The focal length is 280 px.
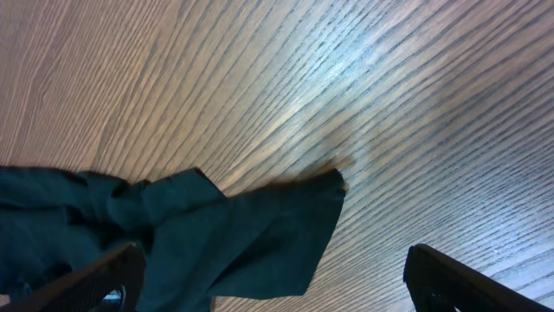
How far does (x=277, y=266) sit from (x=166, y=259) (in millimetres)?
111

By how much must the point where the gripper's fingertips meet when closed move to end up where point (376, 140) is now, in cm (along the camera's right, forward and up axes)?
(6.7, 9.0, 4.4)

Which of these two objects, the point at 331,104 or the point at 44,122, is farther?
the point at 44,122

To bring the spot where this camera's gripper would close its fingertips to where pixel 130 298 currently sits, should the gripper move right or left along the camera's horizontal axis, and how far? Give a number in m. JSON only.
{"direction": "left", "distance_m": 0.045}

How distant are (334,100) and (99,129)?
23.8cm

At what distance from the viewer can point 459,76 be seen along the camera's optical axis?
0.159 meters

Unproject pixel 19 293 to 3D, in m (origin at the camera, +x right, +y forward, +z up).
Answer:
(-0.374, 0.409, -0.203)

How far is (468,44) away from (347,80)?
0.221 feet

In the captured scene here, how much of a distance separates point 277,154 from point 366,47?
96 mm

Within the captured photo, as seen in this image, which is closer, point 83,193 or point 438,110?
point 438,110

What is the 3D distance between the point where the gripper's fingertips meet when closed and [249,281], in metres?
0.156

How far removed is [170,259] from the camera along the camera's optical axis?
10.33 inches

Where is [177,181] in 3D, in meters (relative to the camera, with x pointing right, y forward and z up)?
(-0.087, 0.252, -0.024)

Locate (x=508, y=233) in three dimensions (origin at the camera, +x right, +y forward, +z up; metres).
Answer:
(0.143, 0.170, -0.048)

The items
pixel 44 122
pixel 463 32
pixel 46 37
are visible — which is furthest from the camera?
pixel 44 122

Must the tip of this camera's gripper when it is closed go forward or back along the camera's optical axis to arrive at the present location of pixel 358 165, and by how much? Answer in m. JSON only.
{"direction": "forward", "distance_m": 0.099}

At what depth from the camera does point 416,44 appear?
0.162 meters

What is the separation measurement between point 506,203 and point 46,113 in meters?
0.426

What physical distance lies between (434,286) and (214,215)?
0.192 metres

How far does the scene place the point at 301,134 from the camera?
0.667 feet

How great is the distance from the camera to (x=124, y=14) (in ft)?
0.771

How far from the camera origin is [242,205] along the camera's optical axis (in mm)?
231

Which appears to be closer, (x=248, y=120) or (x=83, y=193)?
(x=248, y=120)

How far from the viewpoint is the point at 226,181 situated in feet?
0.787

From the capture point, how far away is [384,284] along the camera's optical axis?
210mm

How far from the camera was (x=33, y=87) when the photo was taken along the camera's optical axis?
30.7 cm

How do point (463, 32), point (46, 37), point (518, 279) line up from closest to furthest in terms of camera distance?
1. point (463, 32)
2. point (518, 279)
3. point (46, 37)
